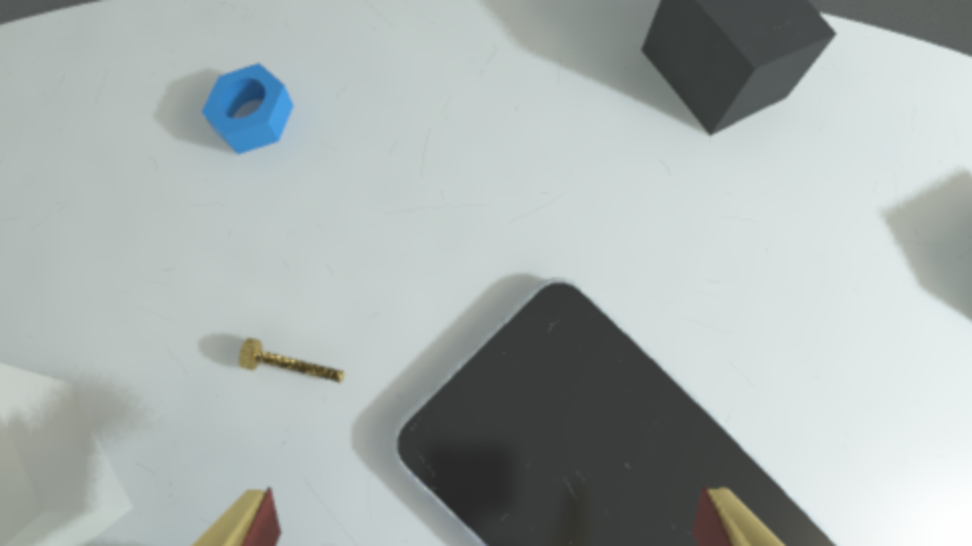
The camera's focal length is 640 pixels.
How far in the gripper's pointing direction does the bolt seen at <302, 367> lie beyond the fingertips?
The gripper's remaining advance to be level with the bolt seen at <302, 367> is 0.076 m.
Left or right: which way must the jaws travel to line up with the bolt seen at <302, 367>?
For alignment with the bolt seen at <302, 367>, the direction of travel is left.
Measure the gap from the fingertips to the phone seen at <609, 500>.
The straight-line distance between the gripper tips and the phone seen at <609, 500> is 0.075 m.
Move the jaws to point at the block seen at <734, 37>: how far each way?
In the wrist camera view, aligning the jaws with the block seen at <734, 37> takes a move of 0.075 m to the right and 0.086 m up.
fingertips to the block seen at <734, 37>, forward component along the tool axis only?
Only counting the approach direction, the block seen at <734, 37> is forward of the fingertip plane by 0.105 m.
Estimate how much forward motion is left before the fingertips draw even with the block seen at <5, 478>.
Along where the gripper points, the separation between its tips and the block seen at <5, 478> is 0.019 m.
